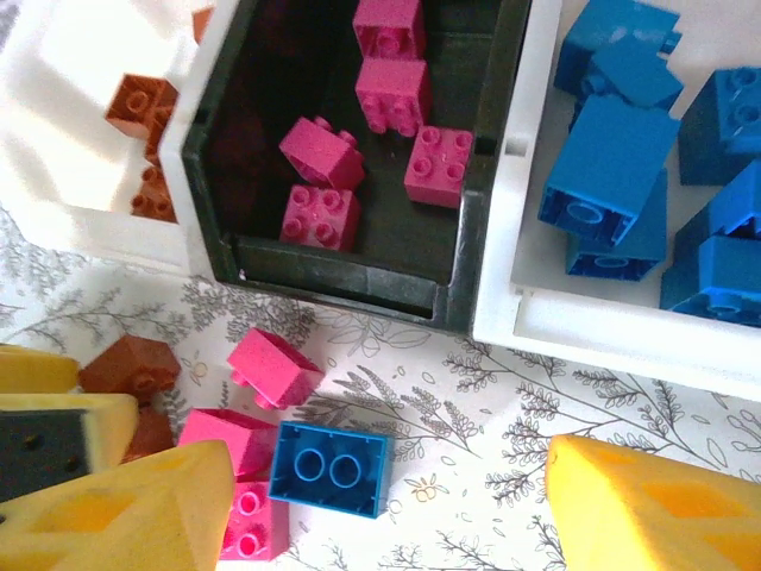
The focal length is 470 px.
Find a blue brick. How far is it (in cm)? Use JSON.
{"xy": [616, 148], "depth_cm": 15.5}
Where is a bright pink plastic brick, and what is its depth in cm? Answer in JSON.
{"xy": [440, 157], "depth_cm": 21.8}
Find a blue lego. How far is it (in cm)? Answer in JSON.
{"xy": [331, 469], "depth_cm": 19.1}
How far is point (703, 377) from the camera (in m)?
0.16
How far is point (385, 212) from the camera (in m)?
0.24
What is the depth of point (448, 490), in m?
0.20
